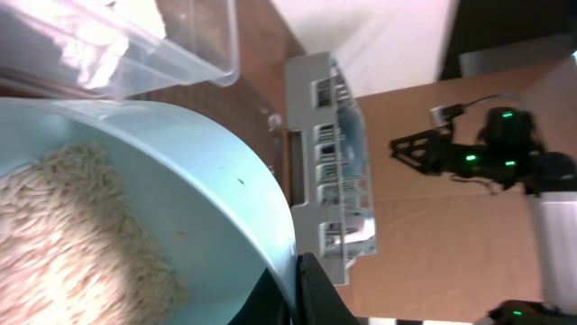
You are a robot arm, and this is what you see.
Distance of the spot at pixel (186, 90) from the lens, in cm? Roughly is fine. 32 centimeters or so.
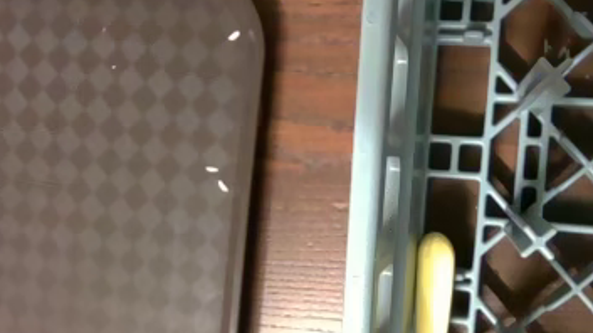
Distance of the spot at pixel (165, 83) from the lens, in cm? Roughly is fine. 30 centimeters or so.
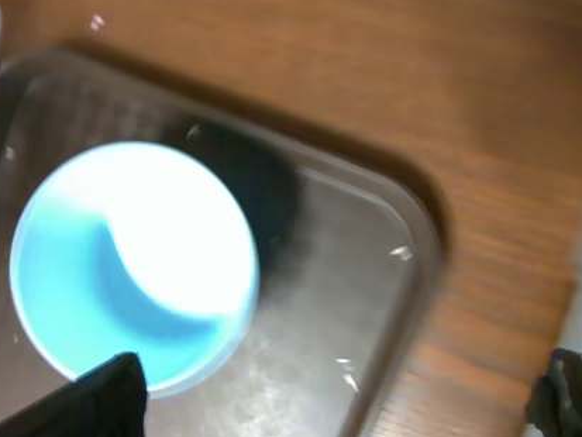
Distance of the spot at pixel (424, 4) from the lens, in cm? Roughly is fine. 24 centimeters or so.
